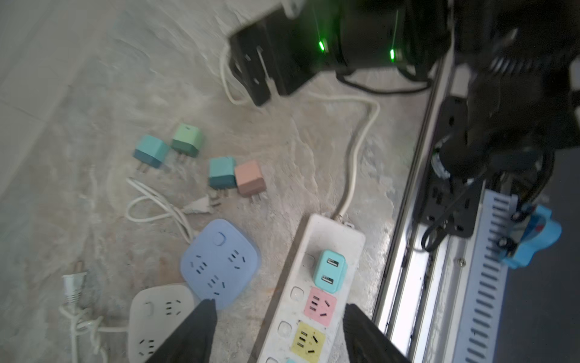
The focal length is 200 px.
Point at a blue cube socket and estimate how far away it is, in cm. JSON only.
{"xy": [220, 260], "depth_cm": 28.6}
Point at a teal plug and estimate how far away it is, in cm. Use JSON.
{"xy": [331, 267], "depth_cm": 22.3}
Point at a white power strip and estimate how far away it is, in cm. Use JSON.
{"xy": [299, 341], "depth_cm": 25.0}
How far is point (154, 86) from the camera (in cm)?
41.7
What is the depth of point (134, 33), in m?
0.461
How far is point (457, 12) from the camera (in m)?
0.111
